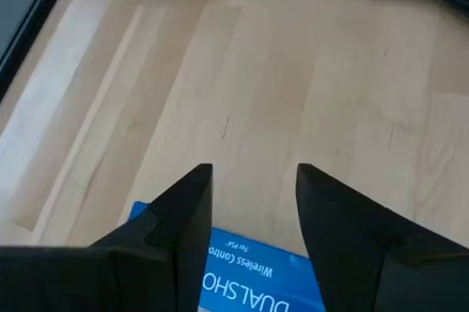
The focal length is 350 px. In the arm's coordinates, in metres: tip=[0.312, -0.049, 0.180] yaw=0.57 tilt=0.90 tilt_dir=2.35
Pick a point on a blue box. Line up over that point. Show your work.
Blue box: pixel (248, 275)
Spot straight below the gripper: (286, 249)
Gap right in the picture ≈ -0.024 m
Gap up in the picture ≈ -0.013 m
Picture right, in the arm's axes = (cos(yaw), sin(yaw)) = (cos(0.57), sin(0.57)) = (0.842, 0.540)
Picture up, in the arm's axes = (-sin(yaw), cos(yaw)) = (-0.540, 0.842)
Move = gap right * picture right + gap up * picture up = -0.024 * (0.842, 0.540) + (-0.013) * (-0.540, 0.842) = (-0.013, -0.024) m
Goal = tip + move = (0.312, -0.049) + (-0.013, -0.024) = (0.299, -0.073) m
Distance to move = sqrt((-0.013)^2 + (-0.024)^2) = 0.027 m
Lined up before the move (within 0.02 m)? 0.027 >= 0.02, so no
